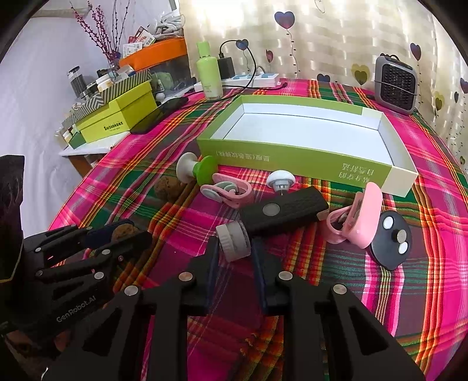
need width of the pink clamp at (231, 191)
0.025 metres
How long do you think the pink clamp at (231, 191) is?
0.042 metres
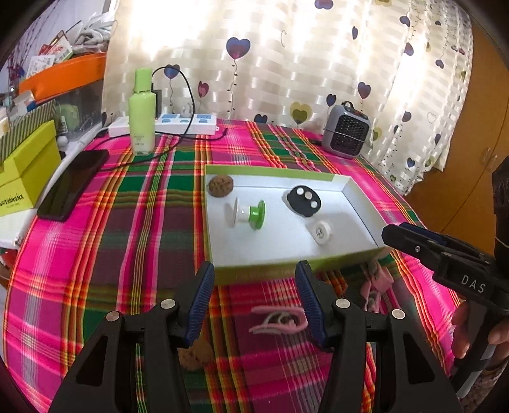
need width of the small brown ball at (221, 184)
0.031 metres
